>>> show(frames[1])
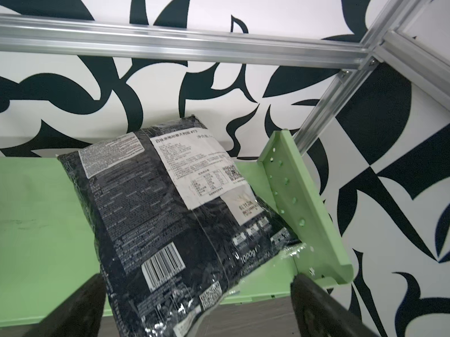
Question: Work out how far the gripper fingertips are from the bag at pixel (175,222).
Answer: Roughly 4.6 in

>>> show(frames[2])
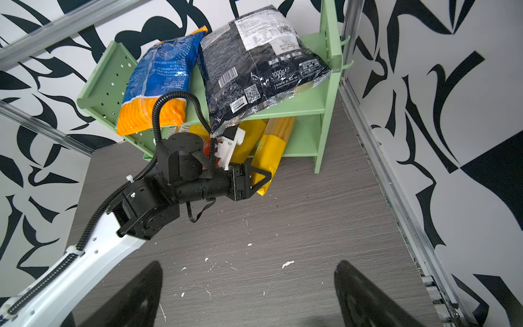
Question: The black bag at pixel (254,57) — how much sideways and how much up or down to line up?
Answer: Right by 0.4 in, up by 4.0 in

